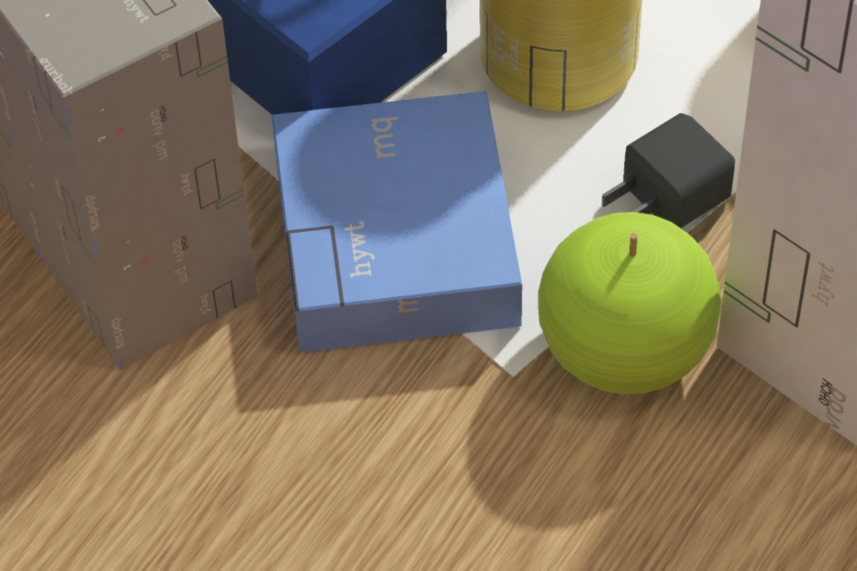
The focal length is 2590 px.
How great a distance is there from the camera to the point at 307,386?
0.92m

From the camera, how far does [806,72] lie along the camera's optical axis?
2.561 ft

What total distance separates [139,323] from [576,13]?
0.632 ft

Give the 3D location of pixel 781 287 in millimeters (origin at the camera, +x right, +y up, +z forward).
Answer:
(118, -1, 868)

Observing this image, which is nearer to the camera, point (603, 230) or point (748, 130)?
point (748, 130)

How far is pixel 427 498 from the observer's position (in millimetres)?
891

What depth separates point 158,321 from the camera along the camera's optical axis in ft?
3.00

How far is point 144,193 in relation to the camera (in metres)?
0.86

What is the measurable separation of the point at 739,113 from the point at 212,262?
8.53 inches

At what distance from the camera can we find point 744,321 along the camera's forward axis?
900 millimetres

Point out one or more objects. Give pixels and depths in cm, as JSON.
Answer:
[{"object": "plug", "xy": [676, 171], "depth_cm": 94.0}]

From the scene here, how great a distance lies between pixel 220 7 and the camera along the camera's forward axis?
96.3 cm

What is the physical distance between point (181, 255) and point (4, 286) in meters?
0.09

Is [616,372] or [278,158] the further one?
[278,158]

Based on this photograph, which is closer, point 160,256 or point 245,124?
point 160,256

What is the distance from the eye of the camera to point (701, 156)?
37.16 inches

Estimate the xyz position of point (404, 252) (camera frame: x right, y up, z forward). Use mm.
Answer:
(-8, 12, 917)

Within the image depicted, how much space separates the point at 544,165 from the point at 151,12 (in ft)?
0.68
